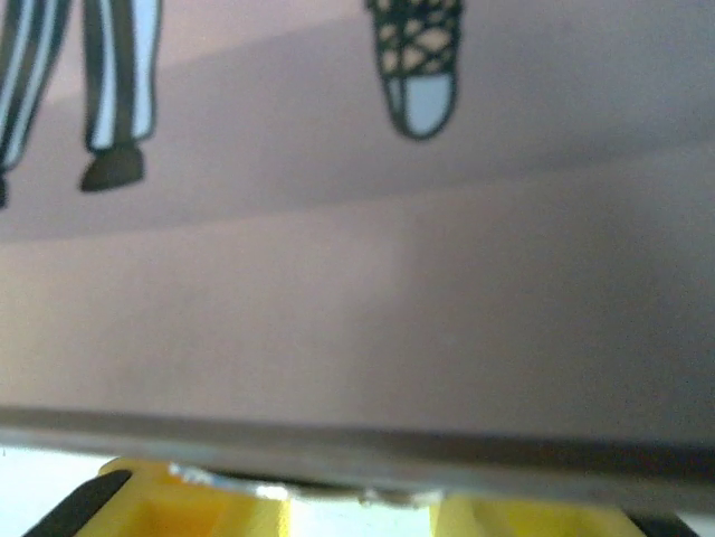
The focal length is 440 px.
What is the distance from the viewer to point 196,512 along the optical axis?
0.140ft

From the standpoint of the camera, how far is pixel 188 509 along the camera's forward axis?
0.043 metres
